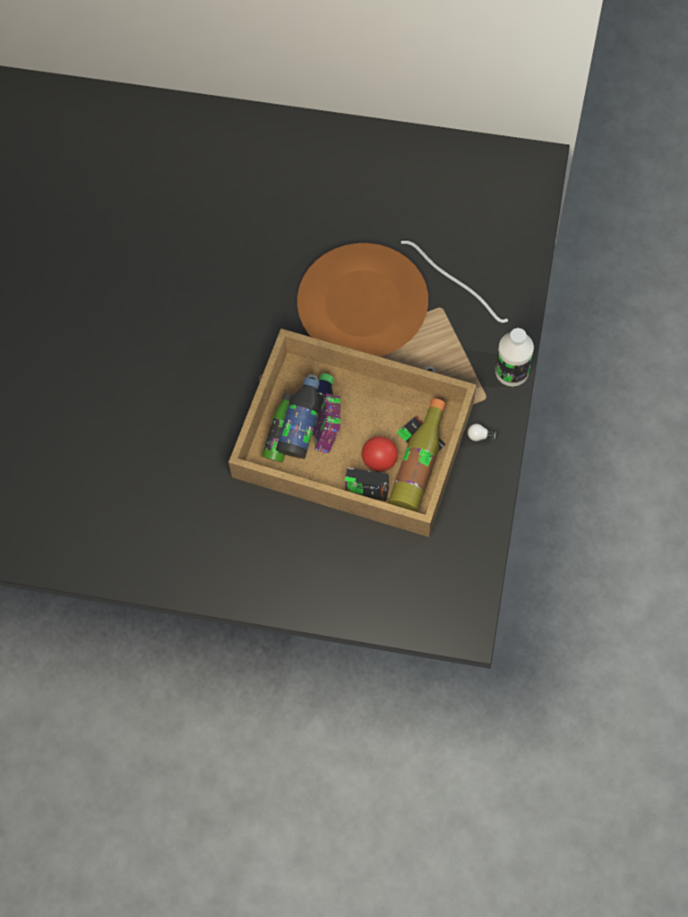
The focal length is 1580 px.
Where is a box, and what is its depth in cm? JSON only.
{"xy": [328, 423], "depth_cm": 295.8}
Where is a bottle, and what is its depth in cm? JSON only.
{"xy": [418, 461], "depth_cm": 301.1}
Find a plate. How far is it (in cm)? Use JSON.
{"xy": [363, 298], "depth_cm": 321.9}
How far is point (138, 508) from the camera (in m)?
3.06
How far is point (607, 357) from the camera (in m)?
4.01
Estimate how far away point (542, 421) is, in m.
3.94
